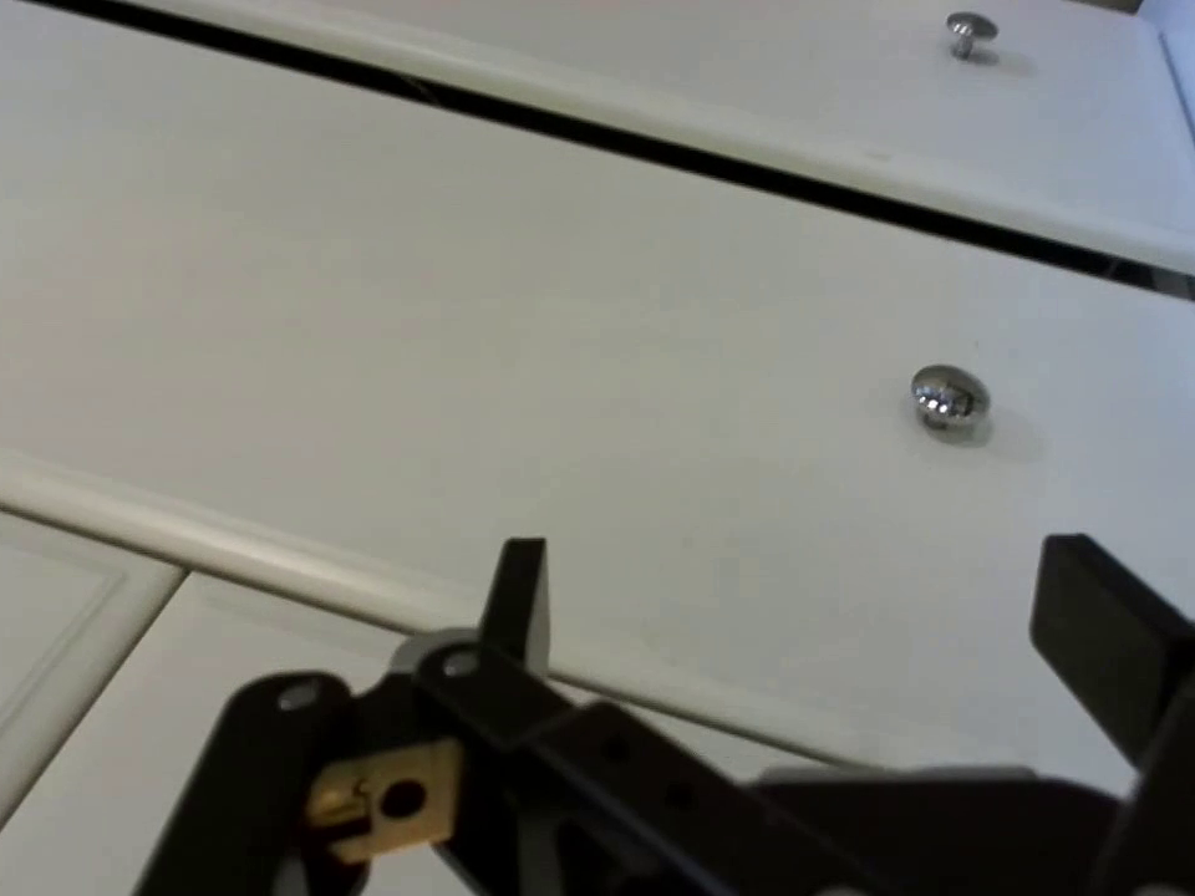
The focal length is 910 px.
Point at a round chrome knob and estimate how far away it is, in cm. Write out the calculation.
Position in the image: (949, 390)
Edges: (913, 397), (990, 397)
Size in the image = 990 - 913 = 77 px
True size ≈ 3.0 cm
Depth = focal length · true size / size in the image = 910 · 3.0 / 77 = 35.5 cm
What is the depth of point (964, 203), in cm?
45.6
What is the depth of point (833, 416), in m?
0.364
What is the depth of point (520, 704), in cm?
10.3
